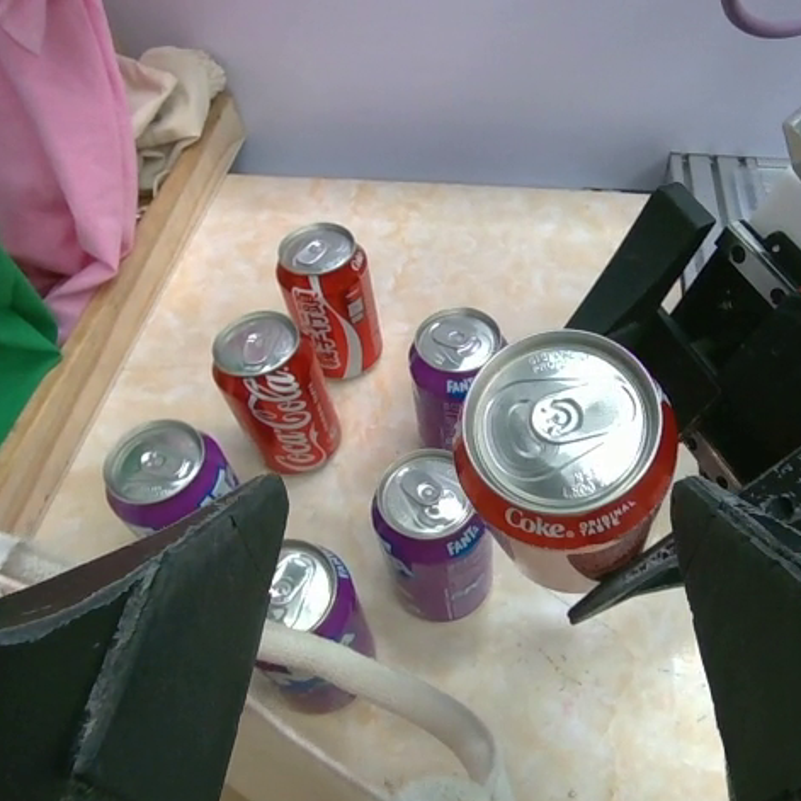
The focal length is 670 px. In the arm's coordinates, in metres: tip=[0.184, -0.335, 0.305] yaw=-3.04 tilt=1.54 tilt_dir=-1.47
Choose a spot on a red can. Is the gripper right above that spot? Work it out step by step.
Red can: at (323, 276)
Where the gripper would land: (522, 760)
Error right in the picture ≈ -0.120 m
Error up in the picture ≈ 0.270 m
Picture right, in the arm's axes = (cos(yaw), sin(yaw)) = (cos(-3.04), sin(-3.04)) = (-0.995, -0.101)
Picture up, in the arm's axes = (-sin(yaw), cos(yaw)) = (0.101, -0.995)
Move = error right · picture right + error up · picture up = -0.120 · (-0.995, -0.101) + 0.270 · (0.101, -0.995) = (0.147, -0.257) m
Target = tip + move = (0.184, -0.335) + (0.147, -0.257) = (0.331, -0.592) m
Distance to move = √(0.147² + (-0.257)²) = 0.296 m
Lined up (within 0.02 m)? 0.296 ≥ 0.02, so no
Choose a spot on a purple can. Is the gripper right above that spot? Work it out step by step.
Purple can: at (429, 531)
Where the gripper would land: (522, 760)
Error right in the picture ≈ -0.041 m
Error up in the picture ≈ 0.083 m
Picture right, in the arm's axes = (cos(yaw), sin(yaw)) = (cos(-3.04), sin(-3.04)) = (-0.995, -0.101)
Picture up, in the arm's axes = (-sin(yaw), cos(yaw)) = (0.101, -0.995)
Move = error right · picture right + error up · picture up = -0.041 · (-0.995, -0.101) + 0.083 · (0.101, -0.995) = (0.049, -0.078) m
Target = tip + move = (0.184, -0.335) + (0.049, -0.078) = (0.233, -0.413) m
Distance to move = √(0.049² + (-0.078)²) = 0.092 m
Lined up (within 0.02 m)? 0.092 ≥ 0.02, so no
